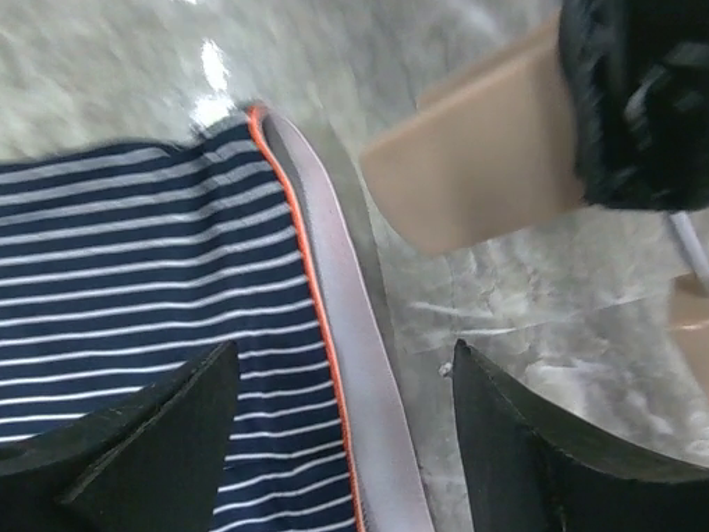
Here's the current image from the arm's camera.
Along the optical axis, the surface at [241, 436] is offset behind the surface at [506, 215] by 0.098 meters.
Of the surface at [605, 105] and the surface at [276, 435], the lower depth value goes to the surface at [605, 105].
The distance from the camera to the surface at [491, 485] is 0.100 meters.
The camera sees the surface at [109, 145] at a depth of 0.165 meters.
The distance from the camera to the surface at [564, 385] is 0.162 meters.
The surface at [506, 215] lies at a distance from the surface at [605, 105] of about 0.020 meters.
